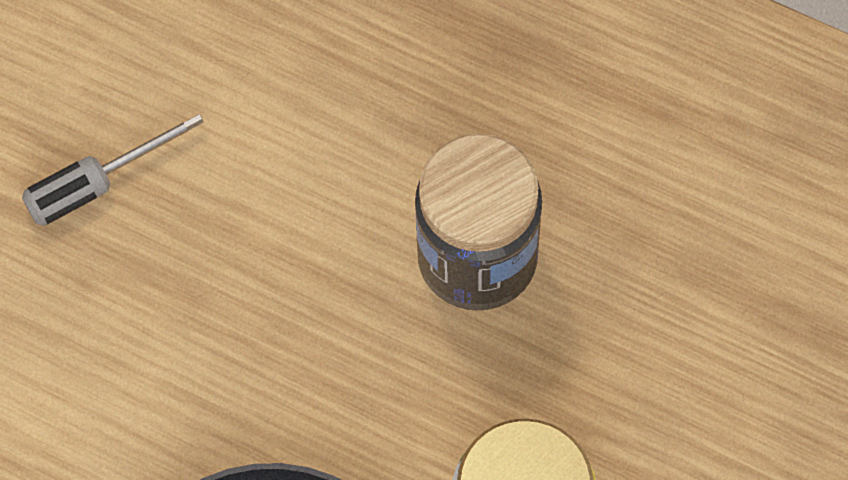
The scene depth at the jar @ (x=478, y=222) is 1.2 m.
Along the camera's viewing axis, the screwdriver @ (x=87, y=179) is 1.3 m out.
The distance between the lens and the spot at pixel (x=1, y=109) is 1.4 m.
Relative to the camera, the spot at pixel (x=316, y=251) sits at a depth of 1.3 m.
The image puts the spot at pixel (x=100, y=174) at a depth of 1.3 m.
In camera coordinates, the spot at pixel (x=530, y=90) has a depth of 1.3 m.
